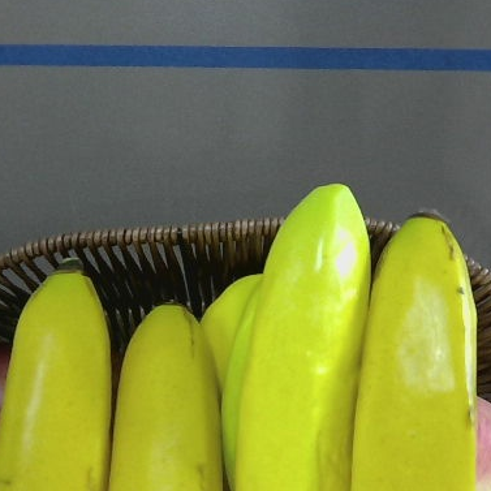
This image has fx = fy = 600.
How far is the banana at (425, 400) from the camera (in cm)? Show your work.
True size: about 3.6 cm
Edges: (359, 399), (475, 401)
Size in the image = sqrt((475 - 359)^2 + (401 - 399)^2) = 116 px
Depth = focal length * true size / size in the image = 600 * 3.6 / 116 = 18.6 cm
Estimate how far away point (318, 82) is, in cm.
29.1
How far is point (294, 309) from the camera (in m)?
0.20
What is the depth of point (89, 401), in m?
0.20
